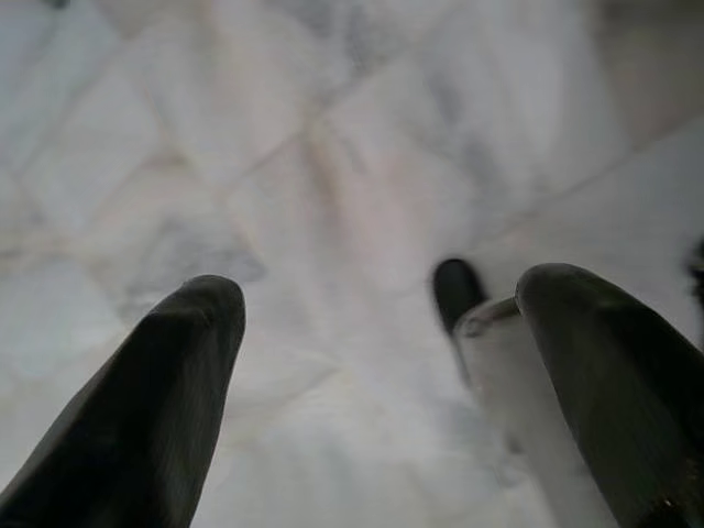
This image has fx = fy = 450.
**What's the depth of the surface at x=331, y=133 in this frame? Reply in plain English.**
I'd say 0.617 m.

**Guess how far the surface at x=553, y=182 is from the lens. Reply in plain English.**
The depth is 0.580 m.

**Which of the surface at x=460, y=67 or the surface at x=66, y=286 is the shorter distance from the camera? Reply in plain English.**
That would be the surface at x=460, y=67.

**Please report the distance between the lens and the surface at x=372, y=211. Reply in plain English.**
0.617 m from the camera.

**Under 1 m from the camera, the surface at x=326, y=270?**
Yes.

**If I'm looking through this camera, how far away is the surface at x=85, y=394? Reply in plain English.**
Close to 0.060 m.

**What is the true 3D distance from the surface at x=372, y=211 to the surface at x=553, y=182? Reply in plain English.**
Straight line: 0.242 m.

